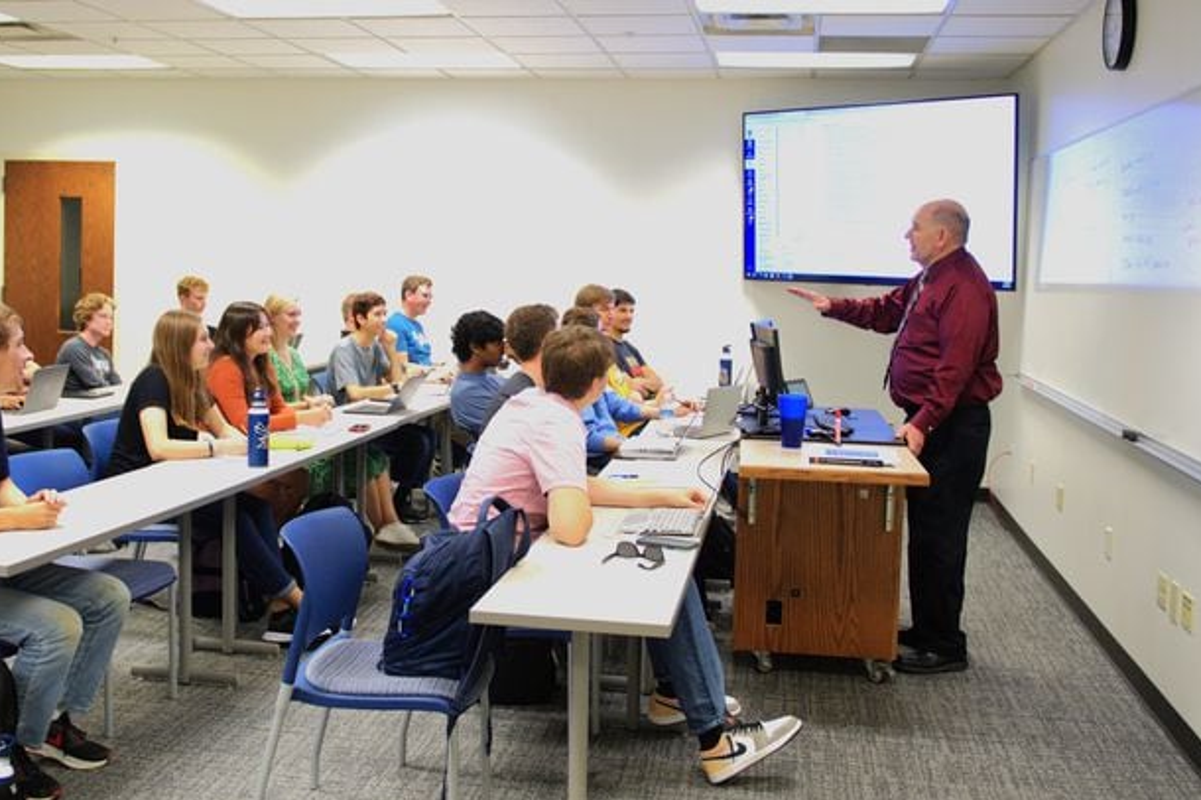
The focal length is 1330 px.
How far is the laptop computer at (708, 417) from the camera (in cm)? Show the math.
Endpoints: (739, 386), (694, 439)
Real size ≈ 28.0 cm
Size in pixels = √((739 − 694)² + (439 − 386)²) = 70 px
Distance from the camera = focal length × real size / size in pixels = 1330 × 28.0 / 70 = 532.0 cm
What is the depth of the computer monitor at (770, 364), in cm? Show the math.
Endpoints: (762, 320), (773, 405)
Real size ≈ 34.5 cm
Size in pixels = √((773 − 762)² + (405 − 320)²) = 86 px
Distance from the camera = focal length × real size / size in pixels = 1330 × 34.5 / 86 = 533.5 cm
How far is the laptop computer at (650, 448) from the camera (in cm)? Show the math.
Endpoints: (619, 445), (682, 447)
Real size ≈ 23.4 cm
Size in pixels = √((682 − 619)² + (447 − 445)²) = 63 px
Distance from the camera = focal length × real size / size in pixels = 1330 × 23.4 / 63 = 494.0 cm
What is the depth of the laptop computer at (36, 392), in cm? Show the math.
Endpoints: (62, 364), (26, 414)
Real size ≈ 27.4 cm
Size in pixels = √((62 − 26)² + (414 − 364)²) = 62 px
Distance from the camera = focal length × real size / size in pixels = 1330 × 27.4 / 62 = 587.8 cm
